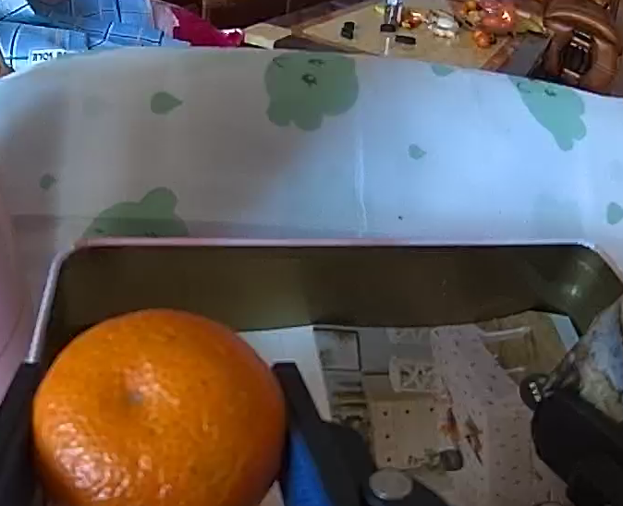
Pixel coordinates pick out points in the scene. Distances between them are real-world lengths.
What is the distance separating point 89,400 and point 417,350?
0.487 ft

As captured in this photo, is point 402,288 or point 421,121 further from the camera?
point 421,121

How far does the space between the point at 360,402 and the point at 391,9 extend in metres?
1.770

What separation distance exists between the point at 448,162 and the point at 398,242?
91 mm

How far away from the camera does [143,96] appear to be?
0.240 m

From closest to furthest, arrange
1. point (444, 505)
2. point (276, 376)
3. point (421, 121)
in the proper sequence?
point (444, 505) < point (276, 376) < point (421, 121)

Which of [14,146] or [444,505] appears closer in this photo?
[444,505]

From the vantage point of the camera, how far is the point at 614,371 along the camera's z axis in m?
0.113

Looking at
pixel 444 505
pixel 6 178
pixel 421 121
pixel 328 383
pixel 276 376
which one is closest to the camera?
pixel 444 505

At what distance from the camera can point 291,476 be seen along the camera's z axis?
95 millimetres

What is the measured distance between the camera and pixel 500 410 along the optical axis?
7.66 inches

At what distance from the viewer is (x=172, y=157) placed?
235mm

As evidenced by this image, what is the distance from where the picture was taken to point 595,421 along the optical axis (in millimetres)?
113

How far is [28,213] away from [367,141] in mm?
154

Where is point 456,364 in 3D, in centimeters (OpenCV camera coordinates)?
(5.6, 4.1, 20.8)

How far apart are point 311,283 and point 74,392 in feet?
0.371

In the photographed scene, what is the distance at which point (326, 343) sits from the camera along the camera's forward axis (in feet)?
0.665

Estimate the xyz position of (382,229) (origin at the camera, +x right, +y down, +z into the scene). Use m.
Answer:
(0.031, -0.010, 0.243)

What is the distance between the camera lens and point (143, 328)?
0.096 meters

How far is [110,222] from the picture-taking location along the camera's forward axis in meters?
0.225

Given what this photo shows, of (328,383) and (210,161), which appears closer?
(328,383)

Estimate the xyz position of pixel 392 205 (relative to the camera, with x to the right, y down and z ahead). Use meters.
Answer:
(0.036, -0.020, 0.247)

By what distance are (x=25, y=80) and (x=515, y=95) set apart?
24.8cm
